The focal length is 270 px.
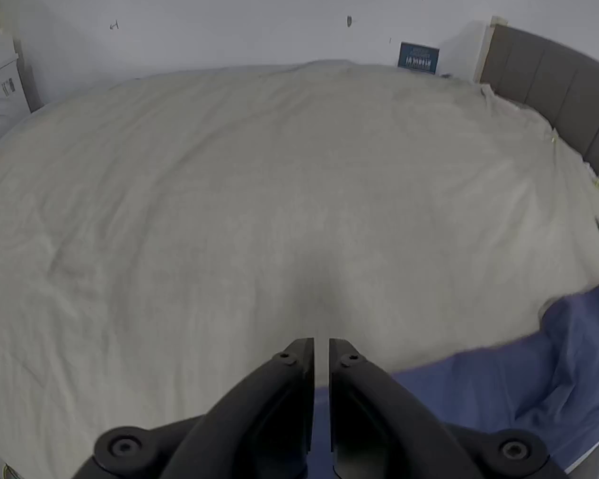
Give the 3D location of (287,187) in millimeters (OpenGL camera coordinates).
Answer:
(-16, 66, -339)

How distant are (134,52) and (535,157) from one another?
142.1cm

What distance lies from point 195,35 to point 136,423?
1.169 m

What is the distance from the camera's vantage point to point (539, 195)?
32.6 cm

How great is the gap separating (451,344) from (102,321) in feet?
1.081

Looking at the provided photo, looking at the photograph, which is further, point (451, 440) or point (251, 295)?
point (251, 295)

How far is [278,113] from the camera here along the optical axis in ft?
1.607

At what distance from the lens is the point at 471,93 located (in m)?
0.654

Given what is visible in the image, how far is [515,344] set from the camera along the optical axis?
18.5cm

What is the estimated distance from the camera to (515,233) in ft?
0.927

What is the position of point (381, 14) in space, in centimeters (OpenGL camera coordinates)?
(29.2, 85.4, -74.5)

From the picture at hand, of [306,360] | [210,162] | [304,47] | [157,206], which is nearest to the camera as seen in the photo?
[306,360]

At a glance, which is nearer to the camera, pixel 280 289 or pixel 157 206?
pixel 280 289

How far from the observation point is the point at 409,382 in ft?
0.591

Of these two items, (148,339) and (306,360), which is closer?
(306,360)

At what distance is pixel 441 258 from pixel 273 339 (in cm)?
19.4

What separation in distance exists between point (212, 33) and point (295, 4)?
0.338 m

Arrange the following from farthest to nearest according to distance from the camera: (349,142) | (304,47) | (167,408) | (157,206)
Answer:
(304,47) → (349,142) → (157,206) → (167,408)

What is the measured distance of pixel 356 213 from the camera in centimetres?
30.9

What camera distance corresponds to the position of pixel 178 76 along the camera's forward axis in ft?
2.542

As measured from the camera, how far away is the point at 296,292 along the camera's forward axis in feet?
0.807

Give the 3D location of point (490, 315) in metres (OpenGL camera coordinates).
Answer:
(0.191, -0.081, -0.219)

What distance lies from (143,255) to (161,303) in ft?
0.222
